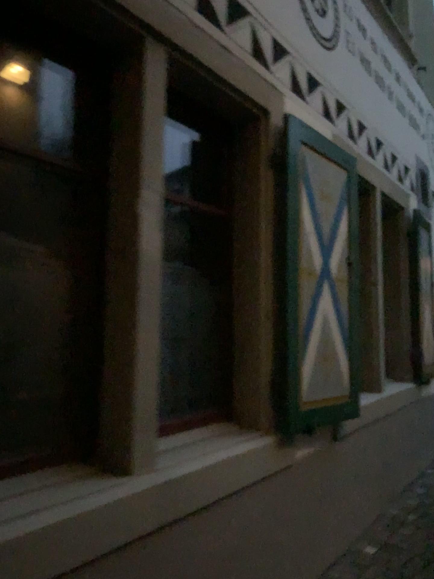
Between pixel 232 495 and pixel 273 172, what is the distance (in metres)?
1.47

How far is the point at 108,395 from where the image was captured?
65.2 inches

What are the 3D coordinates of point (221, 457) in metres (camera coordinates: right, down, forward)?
(0.02, 0.67, 1.90)

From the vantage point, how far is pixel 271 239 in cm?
236

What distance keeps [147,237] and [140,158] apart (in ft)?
0.92

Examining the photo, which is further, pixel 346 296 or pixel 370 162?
pixel 370 162

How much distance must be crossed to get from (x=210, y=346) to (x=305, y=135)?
1178 millimetres

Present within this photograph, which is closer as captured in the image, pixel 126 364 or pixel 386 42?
pixel 126 364

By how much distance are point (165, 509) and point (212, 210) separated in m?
1.40

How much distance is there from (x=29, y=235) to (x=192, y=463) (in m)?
0.97

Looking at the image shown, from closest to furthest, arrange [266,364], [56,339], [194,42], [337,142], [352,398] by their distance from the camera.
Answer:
1. [56,339]
2. [194,42]
3. [266,364]
4. [352,398]
5. [337,142]

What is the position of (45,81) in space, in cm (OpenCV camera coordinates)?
(-72, -85, 206)

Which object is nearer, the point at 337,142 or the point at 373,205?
the point at 337,142

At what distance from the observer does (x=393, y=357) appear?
14.0ft

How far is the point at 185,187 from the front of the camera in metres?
2.71

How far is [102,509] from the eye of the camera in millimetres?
1408

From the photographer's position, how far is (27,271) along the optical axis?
156 centimetres

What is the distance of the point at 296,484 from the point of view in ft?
7.91

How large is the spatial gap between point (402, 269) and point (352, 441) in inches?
76.2

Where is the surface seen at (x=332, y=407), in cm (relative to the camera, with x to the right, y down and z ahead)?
(61, 65, 257)

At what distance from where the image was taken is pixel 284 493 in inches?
91.0

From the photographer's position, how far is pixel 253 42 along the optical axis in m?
2.29

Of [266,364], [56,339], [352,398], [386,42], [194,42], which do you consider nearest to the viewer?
[56,339]
